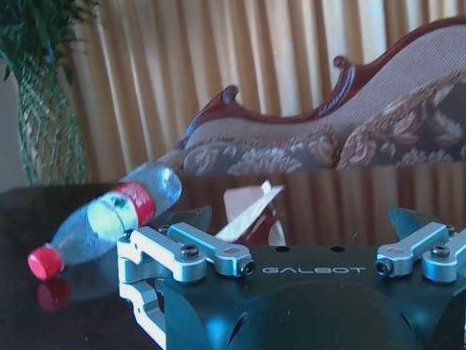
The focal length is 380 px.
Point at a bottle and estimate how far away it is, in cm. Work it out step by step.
Location: (151, 187)
Edge pixels: (32, 272), (174, 173)
Apparent span = sqrt((174 - 32)**2 + (272 - 173)**2) = 173 px
Actual span ~ 21.0 cm
Distance = focal length * actual span / apparent span = 380 * 21.0 / 173 = 46.1 cm
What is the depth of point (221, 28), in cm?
238.2
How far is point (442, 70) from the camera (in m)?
1.589
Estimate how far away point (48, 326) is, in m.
0.331
